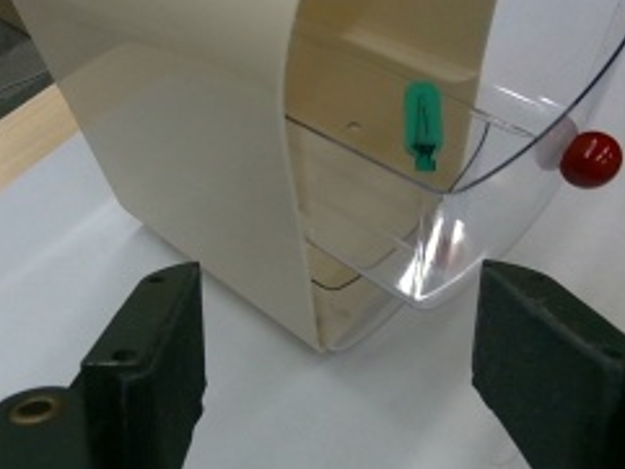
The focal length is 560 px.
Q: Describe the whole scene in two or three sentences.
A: A cream-coloured container with a clear, curved plastic front stands on a white surface. A small green piece is seen near the clear part, and a shiny red ball sticks out from its right side. Two dark gripper fingers reach in from the lower left and lower right.
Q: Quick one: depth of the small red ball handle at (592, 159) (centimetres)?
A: 17.0
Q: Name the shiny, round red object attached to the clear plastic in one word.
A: Knob
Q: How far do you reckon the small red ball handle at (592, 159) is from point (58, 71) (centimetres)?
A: 21.9
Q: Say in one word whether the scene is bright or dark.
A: Bright
